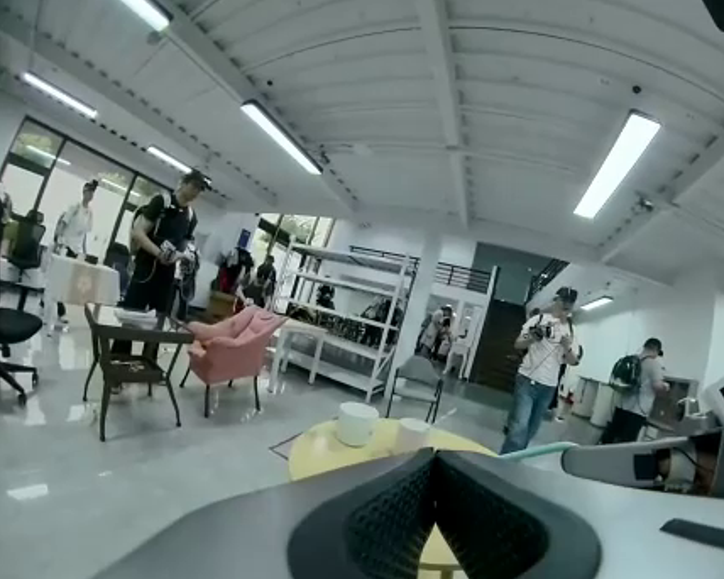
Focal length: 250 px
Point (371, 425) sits 598 mm from the camera.
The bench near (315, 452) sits 529 mm from the camera.
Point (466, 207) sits 3177 mm from the camera.
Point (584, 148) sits 1587 mm from the camera.
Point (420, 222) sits 4095 mm from the camera.
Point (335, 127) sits 2853 mm from the camera.
